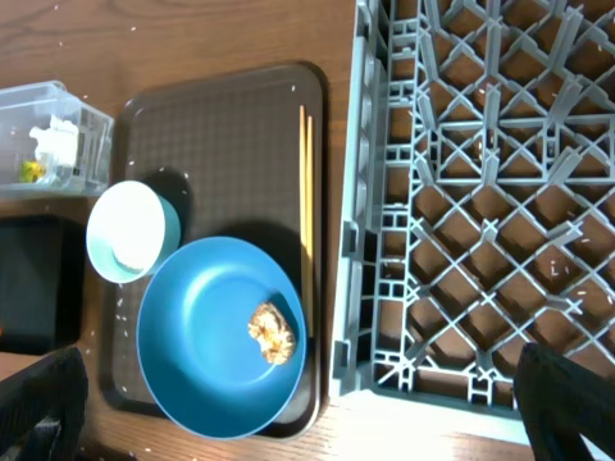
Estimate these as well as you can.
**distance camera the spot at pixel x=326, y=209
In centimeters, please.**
about 44.6 cm

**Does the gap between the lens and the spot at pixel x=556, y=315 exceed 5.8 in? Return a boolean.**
true

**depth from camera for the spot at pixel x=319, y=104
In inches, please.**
about 18.1 in

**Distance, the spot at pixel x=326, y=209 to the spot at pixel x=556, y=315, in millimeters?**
about 234 mm

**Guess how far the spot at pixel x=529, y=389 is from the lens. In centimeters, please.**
about 8.4 cm

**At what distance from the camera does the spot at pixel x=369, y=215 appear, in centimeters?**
about 37.3 cm

